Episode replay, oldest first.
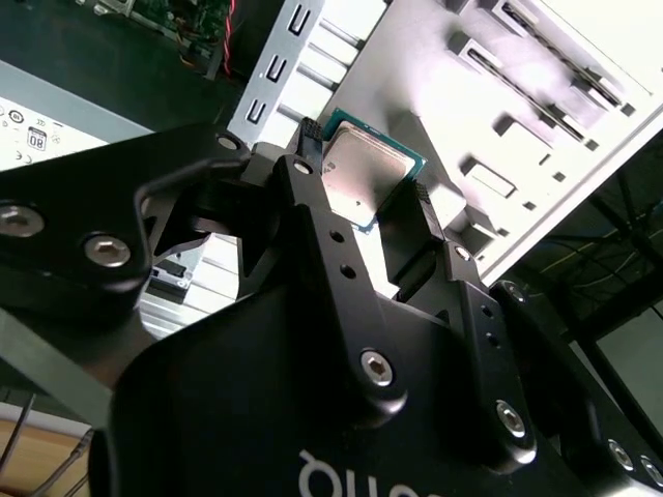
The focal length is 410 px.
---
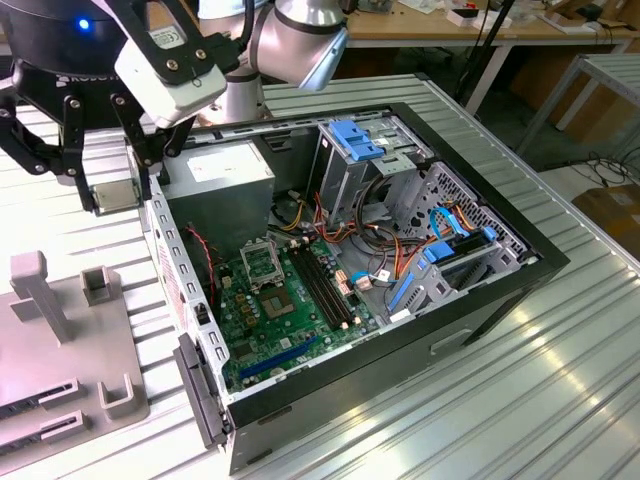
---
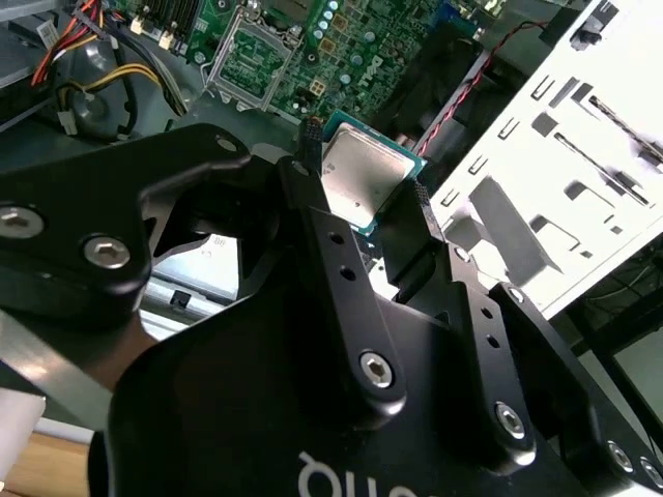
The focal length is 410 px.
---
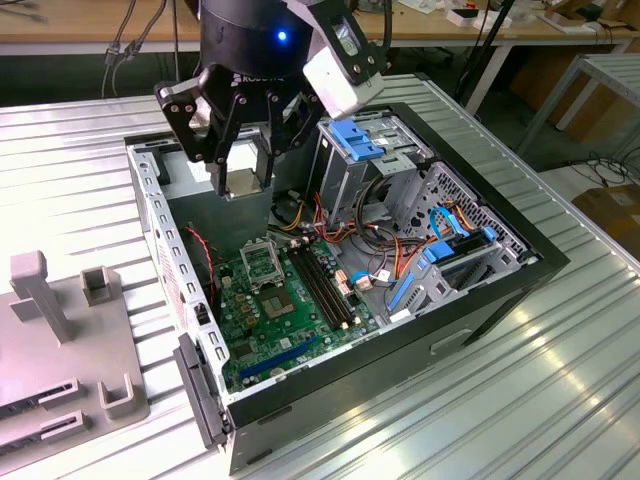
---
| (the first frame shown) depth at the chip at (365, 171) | 15.0 centimeters |
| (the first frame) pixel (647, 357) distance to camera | 122.4 centimeters |
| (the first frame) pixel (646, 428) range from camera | 115.1 centimeters |
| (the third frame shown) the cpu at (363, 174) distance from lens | 15.0 centimeters |
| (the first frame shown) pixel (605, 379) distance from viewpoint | 129.1 centimeters |
